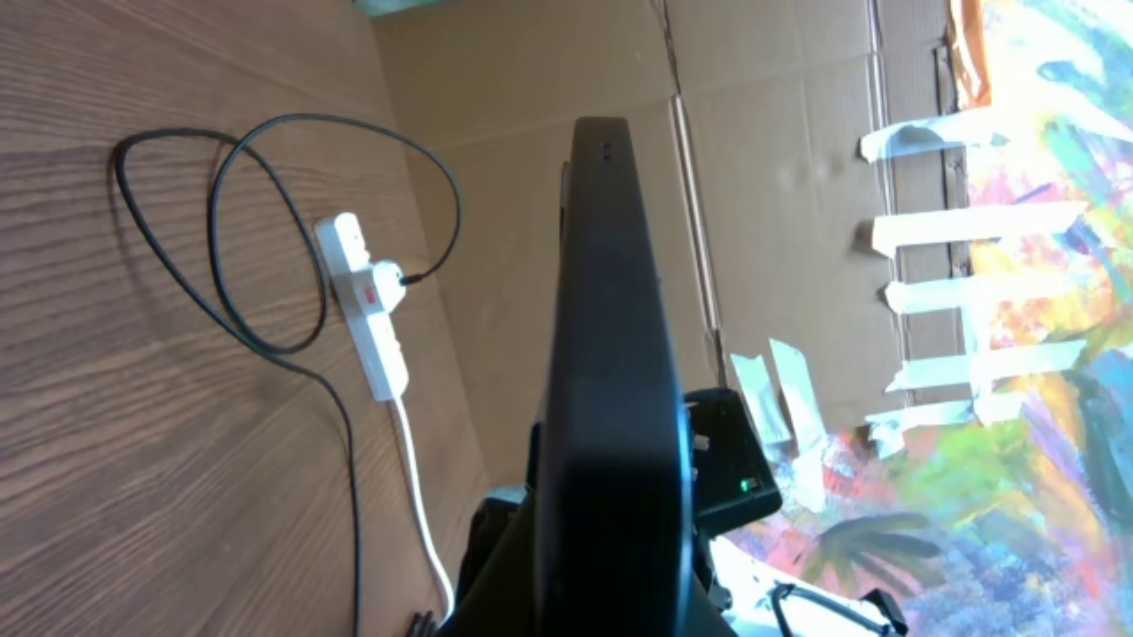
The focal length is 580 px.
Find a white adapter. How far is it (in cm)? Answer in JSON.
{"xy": [367, 282], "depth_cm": 58.2}
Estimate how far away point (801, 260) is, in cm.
93.2
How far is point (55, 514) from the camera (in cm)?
26.9
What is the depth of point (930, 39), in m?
0.847
